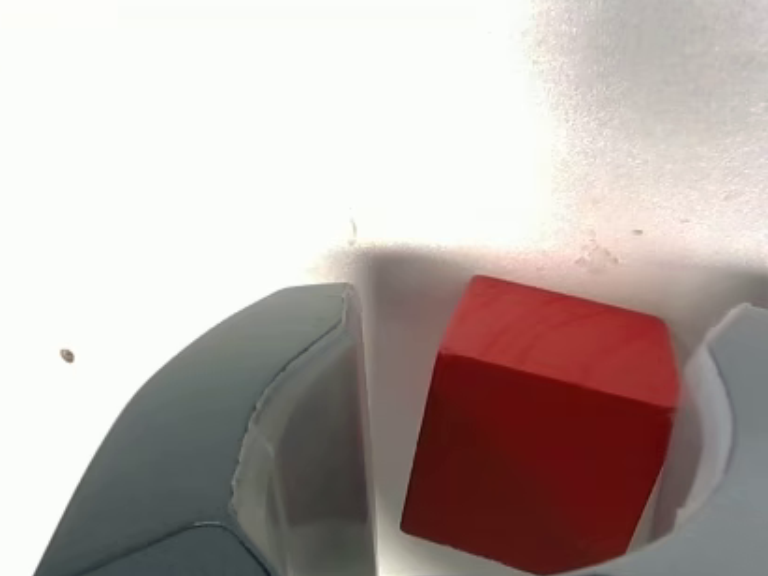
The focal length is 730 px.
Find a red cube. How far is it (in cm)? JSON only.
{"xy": [544, 423], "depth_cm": 11.6}
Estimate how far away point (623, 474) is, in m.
0.12
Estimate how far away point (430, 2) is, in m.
0.13
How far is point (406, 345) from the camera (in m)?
0.16
